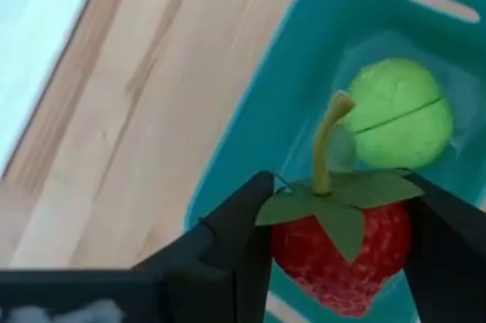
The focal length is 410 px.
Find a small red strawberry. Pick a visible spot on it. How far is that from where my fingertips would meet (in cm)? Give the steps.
Where the fingertips would meet: at (332, 185), depth ≈ 10.9 cm
Small red strawberry: at (337, 214), depth ≈ 8.3 cm
Ahead = object depth − fingertip depth = 8.3 − 10.9 = -2.6 cm
Right of the fingertips ≈ -0.1 cm
Down from the fingertips ≈ 0.2 cm
Total distance = √(ahead² + right² + down²) = √((-2.6)² + (-0.1)² + 0.2²) = 2.6 cm
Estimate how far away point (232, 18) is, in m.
0.251
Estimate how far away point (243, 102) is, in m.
0.173
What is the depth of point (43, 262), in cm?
27.3
